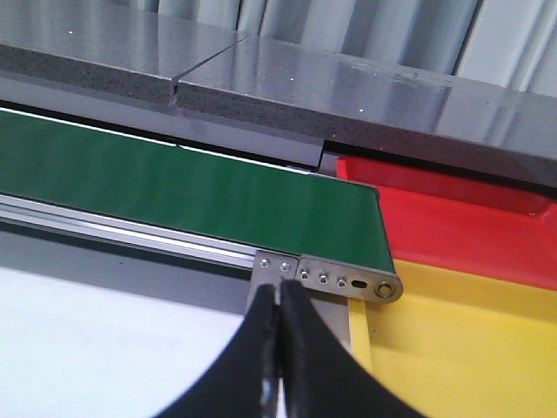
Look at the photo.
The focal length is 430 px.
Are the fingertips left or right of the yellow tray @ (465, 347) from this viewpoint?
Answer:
left
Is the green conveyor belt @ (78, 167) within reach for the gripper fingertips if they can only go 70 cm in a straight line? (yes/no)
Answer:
Yes
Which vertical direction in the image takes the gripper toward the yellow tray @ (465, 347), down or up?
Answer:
down
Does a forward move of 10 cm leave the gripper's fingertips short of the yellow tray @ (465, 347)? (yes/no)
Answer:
Yes
